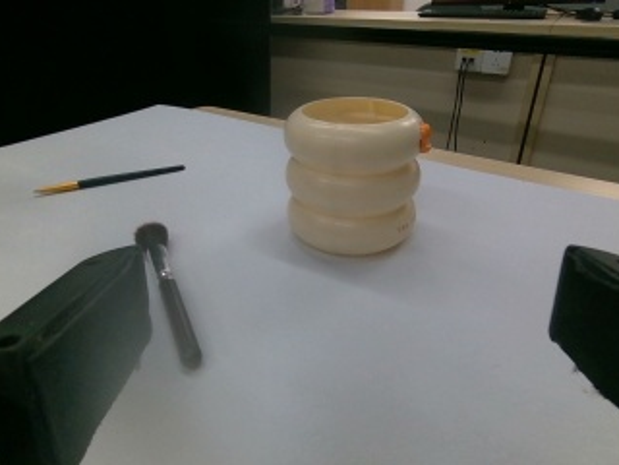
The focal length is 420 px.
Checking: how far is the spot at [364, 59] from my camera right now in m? 1.59 m
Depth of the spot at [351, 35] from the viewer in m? 1.52 m
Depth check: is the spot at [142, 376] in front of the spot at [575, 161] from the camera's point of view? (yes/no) Yes
